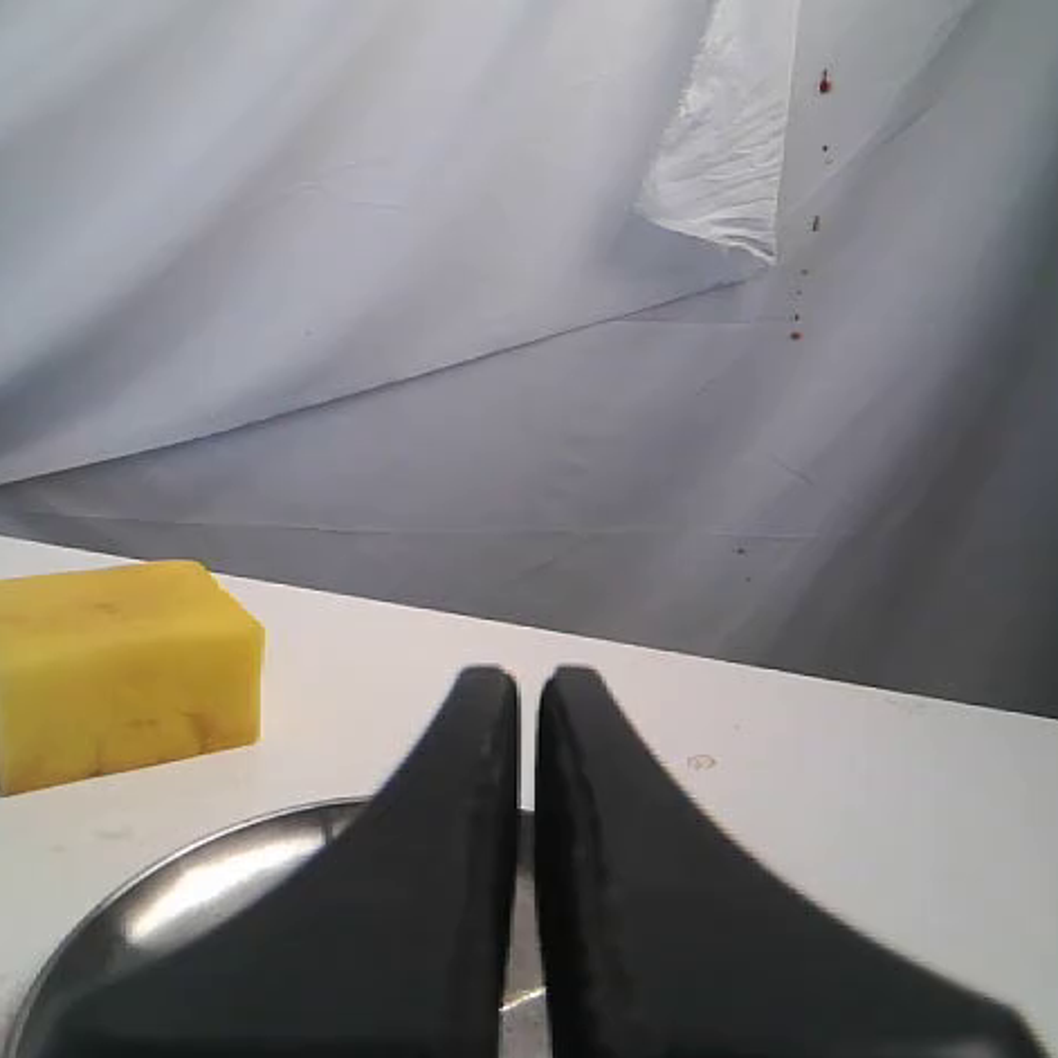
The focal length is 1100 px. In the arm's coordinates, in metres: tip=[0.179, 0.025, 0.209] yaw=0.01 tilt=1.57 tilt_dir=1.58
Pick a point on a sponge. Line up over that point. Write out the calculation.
Sponge: pixel (115, 670)
Spot straight below the gripper: below the image
Error right in the image ≈ -0.160 m
Error up in the image ≈ 0.348 m
Image right, in the arm's axes = (cos(yaw), sin(yaw)) = (cos(0.01), sin(0.01)) = (1.000, 0.010)
Image up, in the arm's axes = (-sin(yaw), cos(yaw)) = (-0.010, 1.000)
Move = error right × image right + error up × image up = -0.160 × (1.000, 0.010) + 0.348 × (-0.010, 1.000) = (-0.163, 0.346) m
Goal = tip + move = (0.179, 0.025) + (-0.163, 0.346) = (0.016, 0.371) m
Length of the move = √((-0.163)² + 0.346²) = 0.382 m
Lined up before the move (within 0.02 m)? 0.382 ≥ 0.02, so no
